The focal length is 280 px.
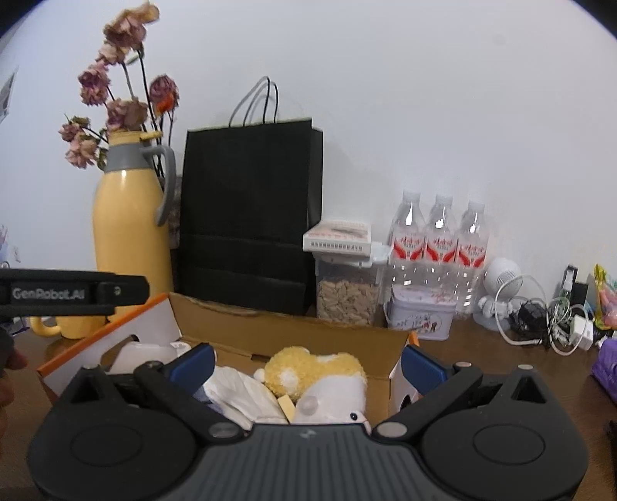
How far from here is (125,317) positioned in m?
0.289

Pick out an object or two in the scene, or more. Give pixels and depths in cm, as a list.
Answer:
- cardboard box (292, 328): 33.7 cm

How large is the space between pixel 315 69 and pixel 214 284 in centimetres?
47.2

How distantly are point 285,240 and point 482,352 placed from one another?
0.371m

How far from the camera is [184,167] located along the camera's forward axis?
1.574 feet

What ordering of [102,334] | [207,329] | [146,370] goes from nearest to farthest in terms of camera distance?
[146,370] → [102,334] → [207,329]

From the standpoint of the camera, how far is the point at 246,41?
464 mm

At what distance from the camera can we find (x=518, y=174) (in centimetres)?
43.2

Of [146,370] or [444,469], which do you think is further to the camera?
[146,370]

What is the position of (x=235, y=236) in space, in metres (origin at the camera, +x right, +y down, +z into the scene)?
(-0.127, -0.072, 0.487)

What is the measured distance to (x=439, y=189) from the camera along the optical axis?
48.7 cm

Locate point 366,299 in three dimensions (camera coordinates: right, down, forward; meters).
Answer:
(0.091, 0.033, 0.441)

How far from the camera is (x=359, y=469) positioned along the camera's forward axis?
1.73 inches

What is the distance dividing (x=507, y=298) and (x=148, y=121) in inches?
30.94

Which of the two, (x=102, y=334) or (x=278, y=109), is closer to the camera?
(x=102, y=334)

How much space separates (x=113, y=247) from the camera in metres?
0.370

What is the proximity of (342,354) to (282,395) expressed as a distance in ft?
0.239

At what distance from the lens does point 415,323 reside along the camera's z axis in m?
0.428
